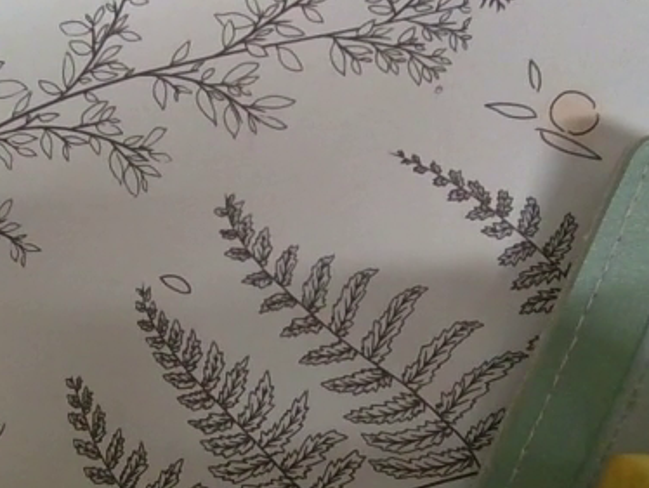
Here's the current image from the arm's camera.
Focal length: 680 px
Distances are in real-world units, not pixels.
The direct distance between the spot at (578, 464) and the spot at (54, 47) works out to 4.1 inches.
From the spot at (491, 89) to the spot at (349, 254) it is 1.4 inches.
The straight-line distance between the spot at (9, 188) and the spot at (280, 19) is 2.1 inches.
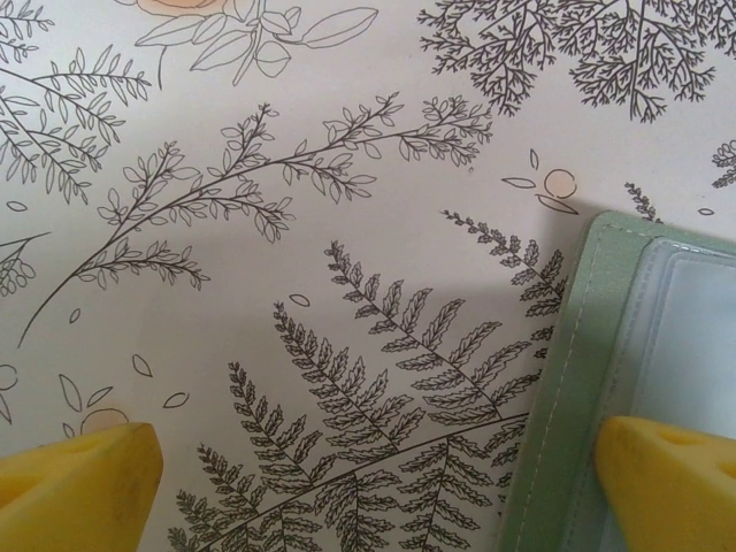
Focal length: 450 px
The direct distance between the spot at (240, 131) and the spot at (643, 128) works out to 3.9 inches.
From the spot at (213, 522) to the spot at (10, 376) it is 2.5 inches.
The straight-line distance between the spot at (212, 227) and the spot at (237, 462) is 2.3 inches.
